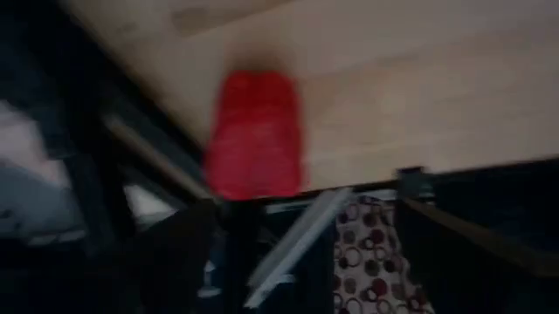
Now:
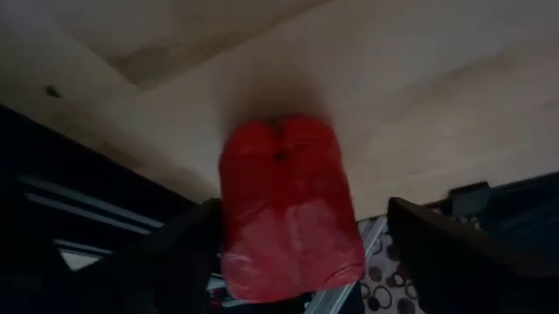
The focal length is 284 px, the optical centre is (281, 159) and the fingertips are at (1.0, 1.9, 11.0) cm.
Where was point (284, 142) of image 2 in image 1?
[258, 84]
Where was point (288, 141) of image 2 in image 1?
[264, 84]
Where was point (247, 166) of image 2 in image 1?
[234, 95]
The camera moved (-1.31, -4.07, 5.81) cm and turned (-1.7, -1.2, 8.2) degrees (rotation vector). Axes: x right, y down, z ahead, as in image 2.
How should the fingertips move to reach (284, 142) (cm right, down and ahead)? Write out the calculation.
Same point in image 1: (258, 84)
Lens distortion: small
Corrected for the turn = (258, 84) rotated by (1.7, 1.2, -8.2) degrees = (253, 79)
Disparity in y = 79 - 142 = -63 px
Pixels from centre = 79 - 159 = -80 px
Depth = (focal length · move down - pixels from centre · move ahead) / disparity = (284 · (-4.07) - (-80) · 5.81) / (-63) = (-1155.88 - (-464.8)) / (-63) = -691.08 / (-63) = 11.0 cm
Right of the camera = (x - centre x) · depth / focal length = (284 - 281) · 11.0 / 284 = 0.1 cm
Down from the camera = (y - centre y) · depth / focal length = (142 - 159) · 11.0 / 284 = -0.7 cm
From the fingertips = (right, down, depth) - fingertips = (0.1, -0.7, 11.0) - (1.0, 1.9, 11.0) = (-0.9, -2.6, 0.0) cm
Is that point where the fingertips would close? no
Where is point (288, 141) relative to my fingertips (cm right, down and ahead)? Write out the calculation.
Same point in image 1: (264, 84)
Lens distortion: small
Corrected for the turn = (264, 84) rotated by (1.7, 1.2, -8.2) degrees = (259, 78)
Disparity in y = 78 - 141 = -63 px
Pixels from centre = 78 - 159 = -81 px
Depth = (focal length · move down - pixels from centre · move ahead) / disparity = (284 · (-4.07) - (-81) · 5.81) / (-63) = (-1155.88 - (-470.61)) / (-63) = -685.27 / (-63) = 10.9 cm
Right of the camera = (x - centre x) · depth / focal length = (288 - 281) · 10.9 / 284 = 0.3 cm
Down from the camera = (y - centre y) · depth / focal length = (141 - 159) · 10.9 / 284 = -0.7 cm
From the fingertips = (right, down, depth) - fingertips = (0.3, -0.7, 10.9) - (1.0, 1.9, 11.0) = (-0.7, -2.6, -0.1) cm
Is that point where the fingertips would close? no
